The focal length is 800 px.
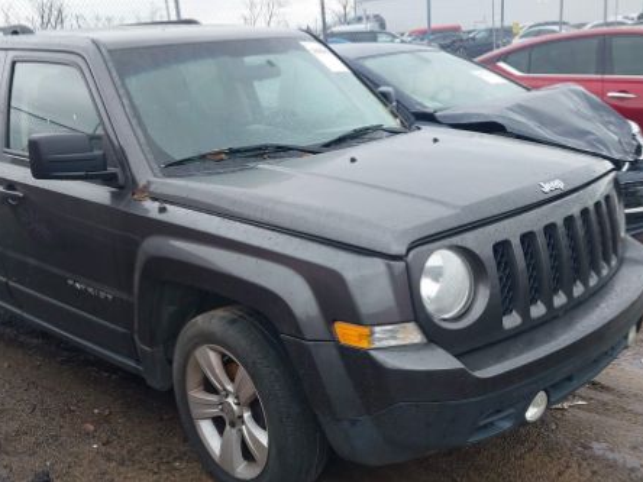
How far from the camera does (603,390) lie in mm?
4152

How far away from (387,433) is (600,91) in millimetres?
6765

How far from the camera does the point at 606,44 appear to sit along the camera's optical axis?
8611 mm

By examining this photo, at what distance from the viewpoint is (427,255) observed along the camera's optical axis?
8.69 feet

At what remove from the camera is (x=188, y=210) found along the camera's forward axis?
3.12m

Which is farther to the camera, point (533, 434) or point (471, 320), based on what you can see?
point (533, 434)

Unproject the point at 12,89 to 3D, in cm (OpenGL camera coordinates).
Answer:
(-160, 79, -408)

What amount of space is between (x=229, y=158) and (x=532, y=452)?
1850 mm

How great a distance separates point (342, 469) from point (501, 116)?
3411 millimetres

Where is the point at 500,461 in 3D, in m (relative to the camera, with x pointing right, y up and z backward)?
(0.77, -0.96, -3.49)

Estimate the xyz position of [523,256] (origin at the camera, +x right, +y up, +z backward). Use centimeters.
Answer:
(72, -6, -290)

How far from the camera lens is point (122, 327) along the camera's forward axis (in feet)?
11.8

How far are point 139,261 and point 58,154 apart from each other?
542 millimetres

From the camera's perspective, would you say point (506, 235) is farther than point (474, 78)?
No

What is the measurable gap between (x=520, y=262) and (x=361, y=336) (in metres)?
0.67

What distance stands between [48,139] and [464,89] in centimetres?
458

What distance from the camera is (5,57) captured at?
13.6 feet

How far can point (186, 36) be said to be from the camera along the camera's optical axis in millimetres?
3937

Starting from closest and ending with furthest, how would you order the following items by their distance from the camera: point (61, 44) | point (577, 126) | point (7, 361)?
1. point (61, 44)
2. point (7, 361)
3. point (577, 126)

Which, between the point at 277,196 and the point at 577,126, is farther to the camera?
the point at 577,126

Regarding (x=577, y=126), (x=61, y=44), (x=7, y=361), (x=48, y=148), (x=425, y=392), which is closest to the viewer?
(x=425, y=392)

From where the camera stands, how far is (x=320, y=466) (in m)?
3.01

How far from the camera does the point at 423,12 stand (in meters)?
45.3
